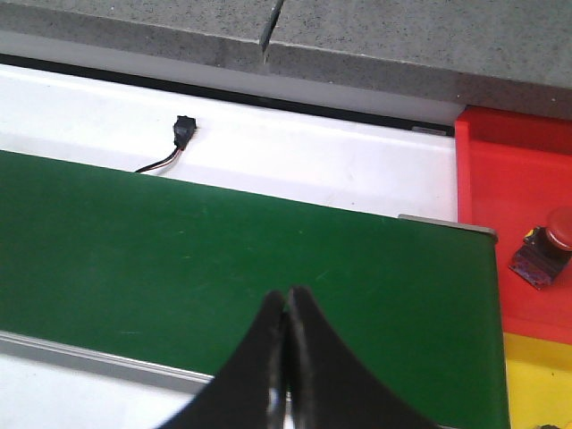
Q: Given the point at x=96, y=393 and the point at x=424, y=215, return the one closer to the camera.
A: point at x=96, y=393
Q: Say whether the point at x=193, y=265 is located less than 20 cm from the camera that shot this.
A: No
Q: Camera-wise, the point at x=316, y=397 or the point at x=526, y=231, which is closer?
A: point at x=316, y=397
